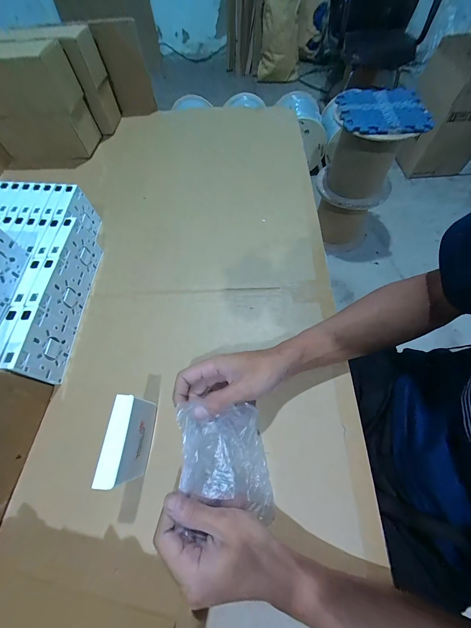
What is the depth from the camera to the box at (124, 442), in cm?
28.8
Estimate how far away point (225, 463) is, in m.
0.261
